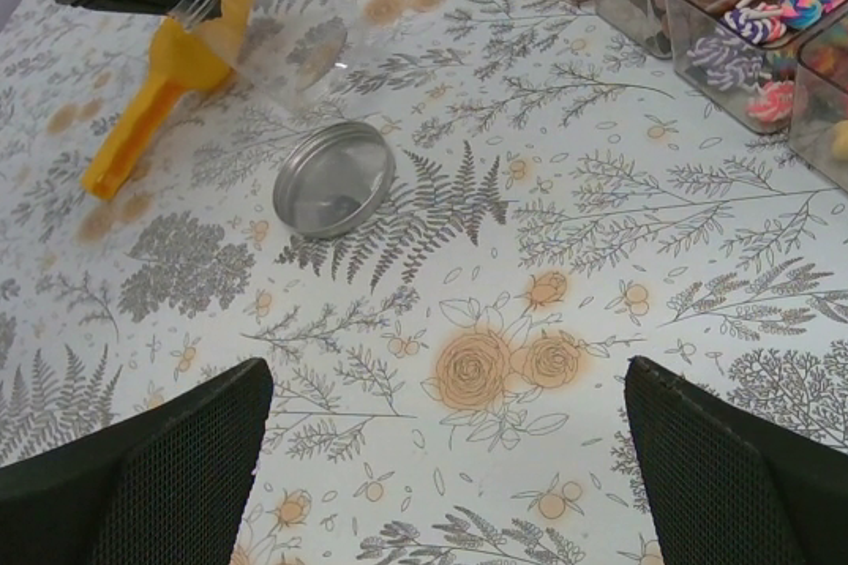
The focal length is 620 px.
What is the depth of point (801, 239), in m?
0.280
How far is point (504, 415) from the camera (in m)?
0.298
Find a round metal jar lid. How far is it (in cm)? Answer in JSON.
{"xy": [337, 174], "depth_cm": 41.5}
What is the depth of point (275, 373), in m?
0.362
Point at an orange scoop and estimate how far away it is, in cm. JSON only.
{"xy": [183, 63], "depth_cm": 48.6}
